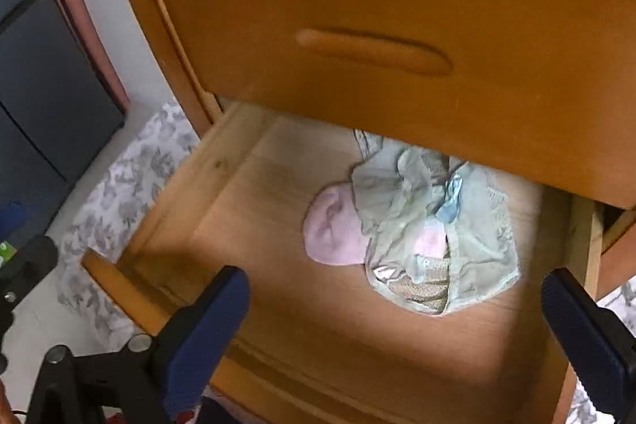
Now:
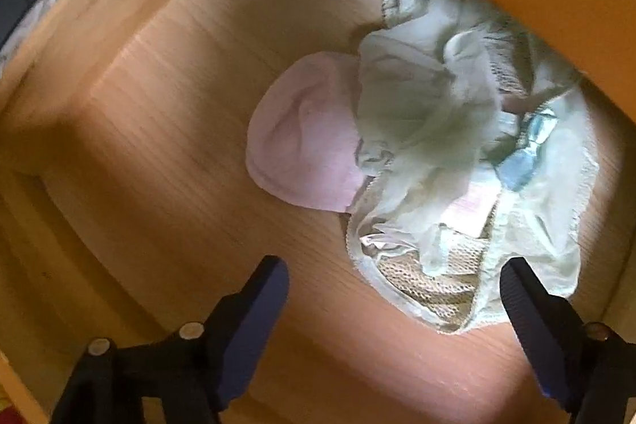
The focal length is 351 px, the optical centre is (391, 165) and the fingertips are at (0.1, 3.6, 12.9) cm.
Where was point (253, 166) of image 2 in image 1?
[309, 251]
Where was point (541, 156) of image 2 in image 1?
[459, 201]
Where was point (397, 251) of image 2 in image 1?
[397, 277]
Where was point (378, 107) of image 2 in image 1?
[366, 203]
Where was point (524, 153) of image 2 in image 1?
[449, 203]
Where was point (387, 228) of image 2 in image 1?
[384, 262]
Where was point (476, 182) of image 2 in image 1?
[428, 226]
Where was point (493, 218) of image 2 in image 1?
[449, 245]
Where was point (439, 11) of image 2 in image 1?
[391, 145]
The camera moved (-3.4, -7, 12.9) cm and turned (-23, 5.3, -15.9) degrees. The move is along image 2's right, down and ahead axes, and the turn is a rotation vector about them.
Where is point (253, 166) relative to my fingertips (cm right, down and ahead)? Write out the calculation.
In image 1: (309, 251)
Lens distortion: small
With the camera's turn undone = (309, 251) rotated by (23, -5.3, 15.9) degrees = (273, 79)
Shift in y = 79 - 166 = -87 px
Pixels from centre = 79 - 165 = -86 px
Depth = (focal length × move down - pixels from centre × move ahead) / shift = (351 × (-7) - (-86) × 12.9) / (-87) = (-2457 - (-1109.4)) / (-87) = -1347.6 / (-87) = 15.5 cm
Right of the camera ≈ -6.5 cm
Down from the camera ≈ 0.1 cm
Offset = (right, down, depth) - fingertips = (-6.5, 0.1, 15.5) - (0.1, 3.6, 12.9) = (-6.6, -3.5, 2.6) cm
Would the fingertips close on that exact spot? no
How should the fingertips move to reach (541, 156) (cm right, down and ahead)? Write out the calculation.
In image 1: (459, 201)
Lens distortion: too large to triangulate
Estimated depth ≈ 15.5 cm
Right of the camera ≈ 7.1 cm
Down from the camera ≈ -0.4 cm
Offset = (right, down, depth) - fingertips = (7.1, -0.4, 15.5) - (0.1, 3.6, 12.9) = (7.0, -4.0, 2.6) cm
Would the fingertips close on that exact spot? no
